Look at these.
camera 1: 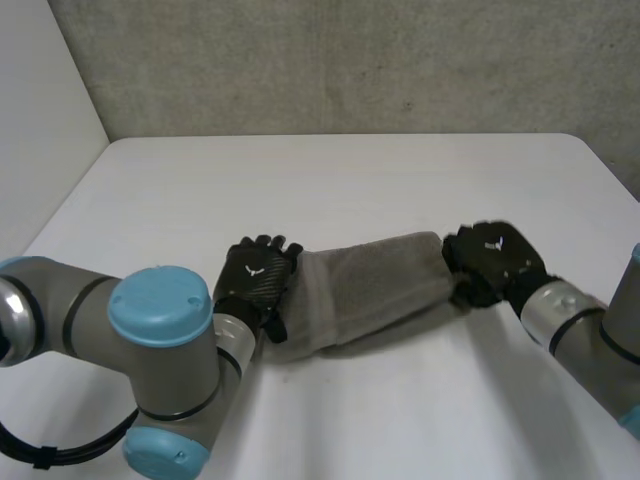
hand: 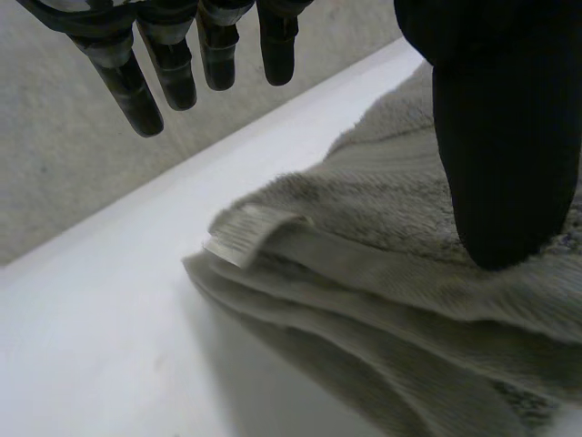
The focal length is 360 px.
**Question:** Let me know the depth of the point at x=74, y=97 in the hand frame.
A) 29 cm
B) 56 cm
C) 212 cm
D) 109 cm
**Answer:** B)

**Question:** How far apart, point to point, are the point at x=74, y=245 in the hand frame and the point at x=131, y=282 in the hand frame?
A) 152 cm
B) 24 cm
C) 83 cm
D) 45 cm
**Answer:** B)

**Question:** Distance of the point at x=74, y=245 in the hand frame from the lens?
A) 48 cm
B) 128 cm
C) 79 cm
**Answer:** A)

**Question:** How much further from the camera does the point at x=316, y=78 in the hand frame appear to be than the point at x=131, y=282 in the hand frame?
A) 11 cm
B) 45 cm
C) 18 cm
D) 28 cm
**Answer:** B)

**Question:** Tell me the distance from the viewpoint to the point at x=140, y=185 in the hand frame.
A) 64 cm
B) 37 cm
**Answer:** A)

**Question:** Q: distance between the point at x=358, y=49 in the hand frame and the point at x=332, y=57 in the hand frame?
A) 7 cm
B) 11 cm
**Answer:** A)

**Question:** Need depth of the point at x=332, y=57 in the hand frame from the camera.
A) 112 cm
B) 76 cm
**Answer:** B)

